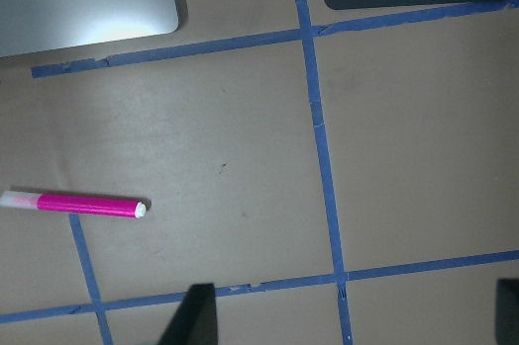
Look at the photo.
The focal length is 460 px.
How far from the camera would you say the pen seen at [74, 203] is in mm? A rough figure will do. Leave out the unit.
428

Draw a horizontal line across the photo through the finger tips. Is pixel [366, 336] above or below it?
below

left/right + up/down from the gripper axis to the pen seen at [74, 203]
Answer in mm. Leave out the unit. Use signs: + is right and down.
-242, 41

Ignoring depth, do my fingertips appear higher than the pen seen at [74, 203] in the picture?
no

